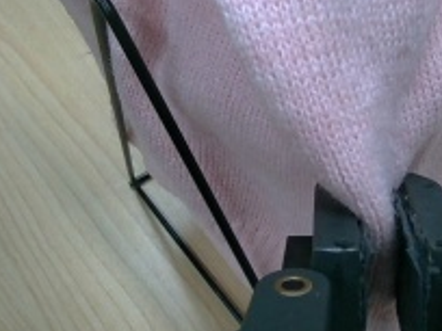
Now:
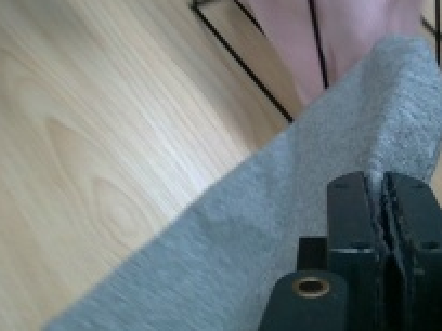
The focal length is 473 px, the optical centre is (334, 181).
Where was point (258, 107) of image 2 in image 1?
[215, 323]
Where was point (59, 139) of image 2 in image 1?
out of view
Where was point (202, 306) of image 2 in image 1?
out of view
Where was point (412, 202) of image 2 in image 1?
on the gripper
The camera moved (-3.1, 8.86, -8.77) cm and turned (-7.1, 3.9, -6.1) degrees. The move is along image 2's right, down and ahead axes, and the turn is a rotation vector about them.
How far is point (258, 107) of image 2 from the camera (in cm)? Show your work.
Match in image 1: (215, 323)
Lens distortion: small
Without the rotation = (215, 323) rotated by (7.1, -3.9, 6.1) degrees = (173, 248)
Parallax in y = 248 − 107 = 141 px
Pixels from centre = 248 − 181 = 67 px
Depth = (focal length × move down − pixels from centre × move ahead) / parallax = (473 × 8.86 − 67 × (-8.77)) / 141 = (4190.78 − (-587.59)) / 141 = 4778.37 / 141 = 33.9 cm
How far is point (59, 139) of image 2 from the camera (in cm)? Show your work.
Match in image 1: out of view, so can't triangulate
Depth by eye ≈ 29.9 cm
